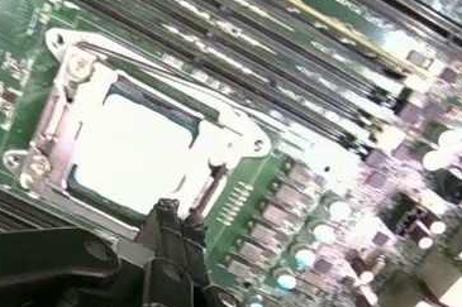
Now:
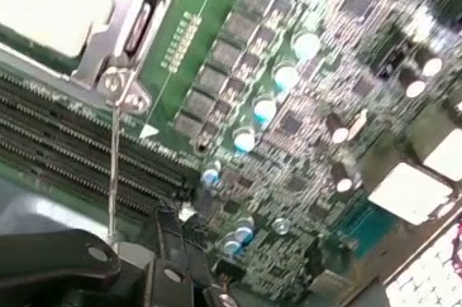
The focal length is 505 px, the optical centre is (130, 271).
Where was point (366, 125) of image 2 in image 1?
[384, 267]
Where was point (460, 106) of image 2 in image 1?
[460, 255]
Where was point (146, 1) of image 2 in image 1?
[211, 174]
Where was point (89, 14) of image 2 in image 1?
[163, 183]
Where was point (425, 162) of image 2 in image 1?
[441, 299]
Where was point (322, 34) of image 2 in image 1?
[348, 200]
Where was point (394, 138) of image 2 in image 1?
[407, 276]
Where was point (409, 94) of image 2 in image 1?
[421, 246]
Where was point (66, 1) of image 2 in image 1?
[145, 173]
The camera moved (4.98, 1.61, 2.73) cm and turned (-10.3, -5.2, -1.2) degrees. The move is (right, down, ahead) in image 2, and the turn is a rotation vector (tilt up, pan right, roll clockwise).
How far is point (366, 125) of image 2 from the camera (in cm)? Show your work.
In image 1: (384, 267)
Lens distortion: small
Without the rotation = (384, 267) rotated by (10.3, 5.2, 1.2) degrees = (451, 179)
Shift in x = 451 − 366 = 85 px
Pixels from centre = 451 − 130 = 321 px
Depth = (focal length × move right − pixels from centre × move ahead) / shift = (505 × 4.98 − 321 × 2.73) / 85 = (2514.9 − 876.33) / 85 = 1638.57 / 85 = 19.3 cm
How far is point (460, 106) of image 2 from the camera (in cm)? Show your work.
In image 1: (460, 255)
Lens distortion: too large to triangulate
Estimated depth ≈ 17.0 cm
